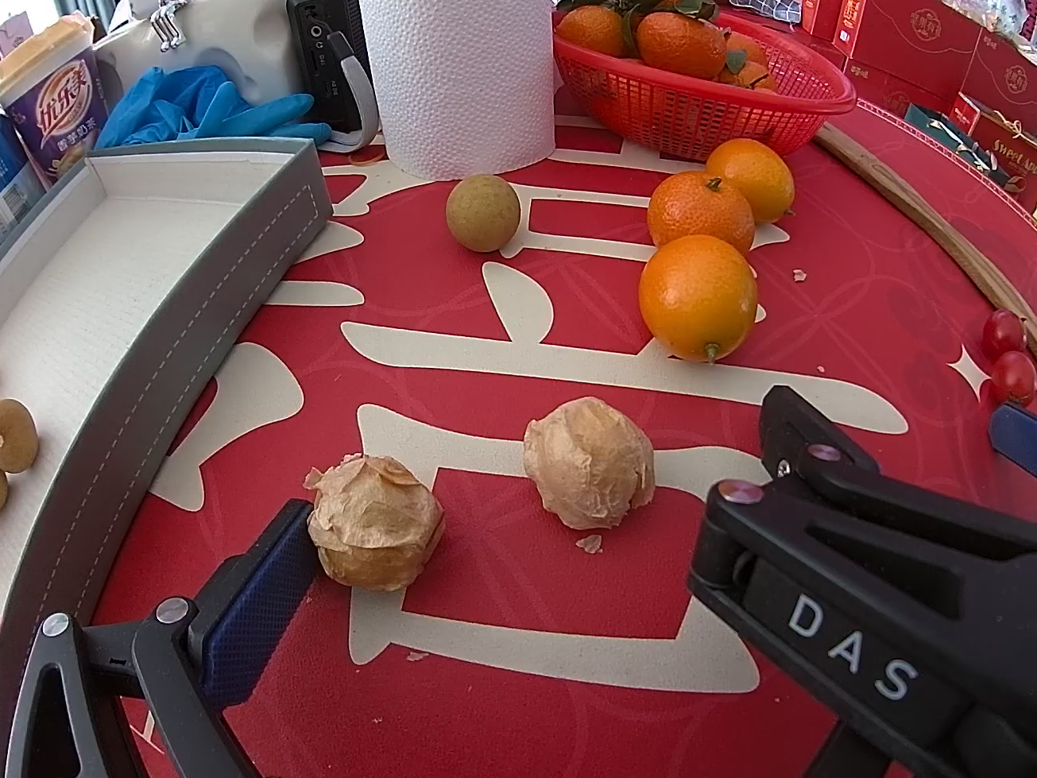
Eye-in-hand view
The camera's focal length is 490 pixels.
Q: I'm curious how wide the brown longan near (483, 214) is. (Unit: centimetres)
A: About 2.5 centimetres, judging by the image.
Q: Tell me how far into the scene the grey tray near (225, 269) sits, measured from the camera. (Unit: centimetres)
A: Roughly 12.8 centimetres.
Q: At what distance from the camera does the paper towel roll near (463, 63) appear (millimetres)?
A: Depth: 155 millimetres.
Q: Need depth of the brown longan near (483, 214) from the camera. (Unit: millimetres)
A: Approximately 153 millimetres.
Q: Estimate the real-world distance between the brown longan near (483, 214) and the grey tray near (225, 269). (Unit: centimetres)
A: Somewhere around 8.5 centimetres.
